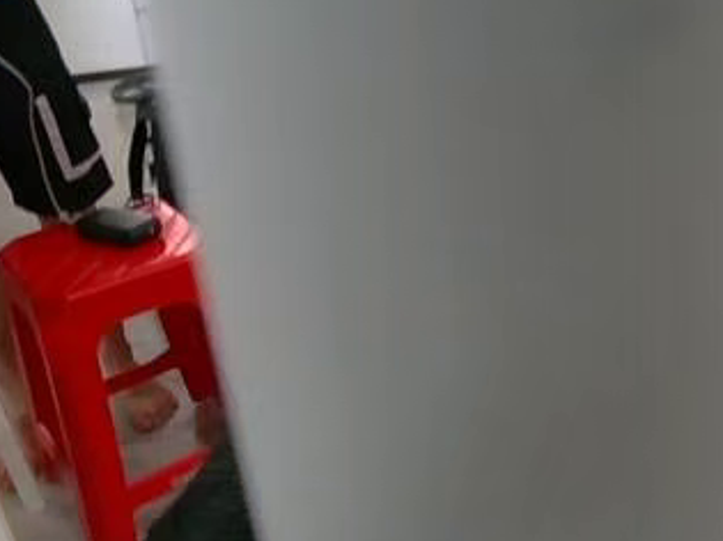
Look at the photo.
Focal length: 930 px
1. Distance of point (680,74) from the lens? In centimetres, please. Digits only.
5.1
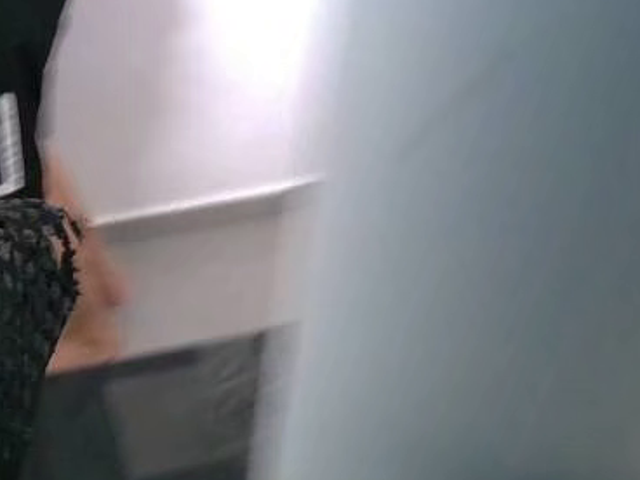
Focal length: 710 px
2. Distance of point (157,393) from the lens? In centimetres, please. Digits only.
33.0
